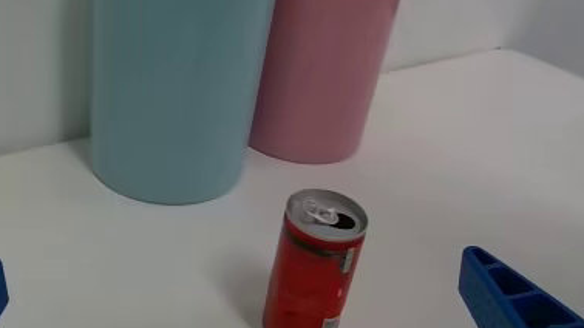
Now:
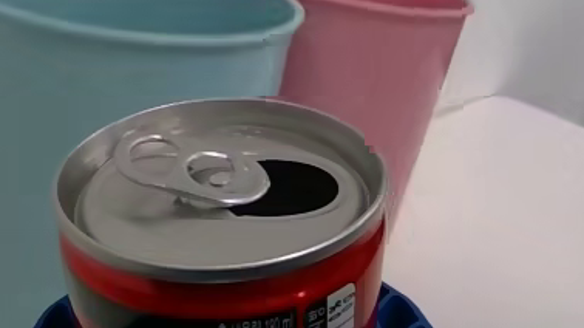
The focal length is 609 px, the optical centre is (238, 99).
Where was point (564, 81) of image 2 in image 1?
[578, 43]
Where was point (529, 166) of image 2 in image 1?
[508, 97]
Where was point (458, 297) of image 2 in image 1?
[415, 165]
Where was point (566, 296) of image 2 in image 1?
[499, 171]
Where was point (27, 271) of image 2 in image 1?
[131, 92]
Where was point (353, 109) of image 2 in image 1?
[329, 19]
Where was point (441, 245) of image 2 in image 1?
[413, 137]
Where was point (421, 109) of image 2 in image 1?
[379, 23]
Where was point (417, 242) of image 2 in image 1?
[396, 134]
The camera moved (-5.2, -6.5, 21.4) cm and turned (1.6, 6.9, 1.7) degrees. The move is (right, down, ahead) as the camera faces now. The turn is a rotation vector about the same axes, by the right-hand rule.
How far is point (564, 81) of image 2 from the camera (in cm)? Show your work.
Same point in image 1: (578, 43)
Lens distortion: small
Corrected for the turn = (578, 43) rotated by (-1.6, -6.9, -1.7) degrees = (485, 54)
Parallax in x = 485 − 564 = -79 px
Pixels from centre = 485 − 238 = 247 px
Depth = (focal length × move right − pixels from centre × move ahead) ÷ parallax = (609 × (-5.2) − 247 × 21.4) ÷ (-79) = (-3166.8 − 5285.8) ÷ (-79) = -8452.6 ÷ (-79) = 107.0 cm
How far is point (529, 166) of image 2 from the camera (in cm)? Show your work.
Same point in image 1: (508, 97)
Lens distortion: small
Corrected for the turn = (508, 97) rotated by (-1.6, -6.9, -1.7) degrees = (424, 107)
Parallax in x = 424 − 529 = -105 px
Pixels from centre = 424 − 238 = 186 px
Depth = (focal length × move right − pixels from centre × move ahead) ÷ parallax = (609 × (-5.2) − 186 × 21.4) ÷ (-105) = (-3166.8 − 3980.4) ÷ (-105) = -7147.2 ÷ (-105) = 68.1 cm
